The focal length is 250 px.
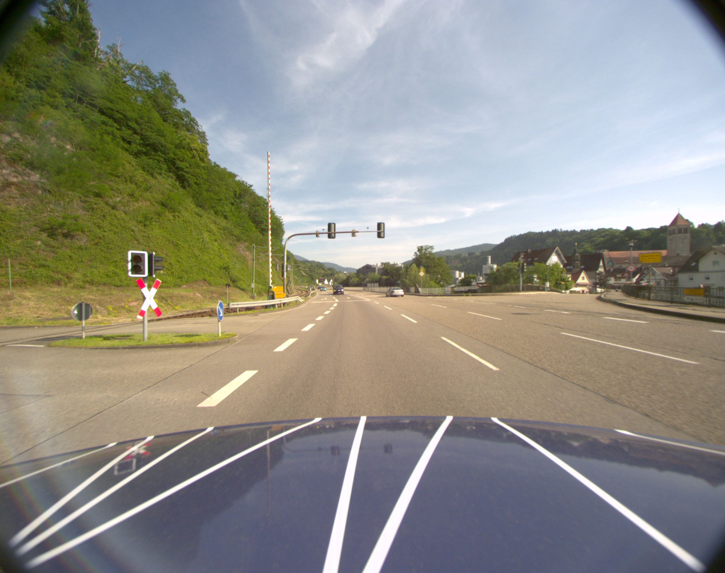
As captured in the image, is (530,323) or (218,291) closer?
(530,323)

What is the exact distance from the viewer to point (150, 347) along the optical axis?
7.39 metres

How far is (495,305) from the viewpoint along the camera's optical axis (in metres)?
16.7

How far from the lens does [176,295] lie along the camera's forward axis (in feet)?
76.7

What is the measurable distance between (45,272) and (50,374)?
18.9m

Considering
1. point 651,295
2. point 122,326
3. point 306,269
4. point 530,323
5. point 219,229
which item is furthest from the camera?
point 306,269

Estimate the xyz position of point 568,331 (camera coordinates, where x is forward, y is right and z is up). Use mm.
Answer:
(8139, 6535, -1343)

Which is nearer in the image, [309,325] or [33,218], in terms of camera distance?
[309,325]

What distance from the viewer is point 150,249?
2642 cm

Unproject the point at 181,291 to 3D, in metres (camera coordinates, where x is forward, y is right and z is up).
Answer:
(25.03, -17.92, -0.19)

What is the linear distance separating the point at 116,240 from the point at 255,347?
26632 millimetres

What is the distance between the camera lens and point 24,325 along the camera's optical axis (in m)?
12.1

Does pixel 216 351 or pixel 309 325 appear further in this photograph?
pixel 309 325

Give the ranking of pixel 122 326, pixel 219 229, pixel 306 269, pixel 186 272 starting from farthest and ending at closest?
pixel 306 269 > pixel 219 229 > pixel 186 272 > pixel 122 326

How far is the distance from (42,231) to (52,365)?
883 inches

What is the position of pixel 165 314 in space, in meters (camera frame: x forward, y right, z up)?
(19.51, -15.23, -1.95)

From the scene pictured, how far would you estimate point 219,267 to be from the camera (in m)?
35.6

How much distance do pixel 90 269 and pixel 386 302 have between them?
23709mm

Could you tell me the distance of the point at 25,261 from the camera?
17.2 m

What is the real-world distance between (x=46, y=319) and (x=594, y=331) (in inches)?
964

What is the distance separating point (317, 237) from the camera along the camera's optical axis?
69.0ft

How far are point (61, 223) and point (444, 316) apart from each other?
29.6 m

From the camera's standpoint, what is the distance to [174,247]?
103ft
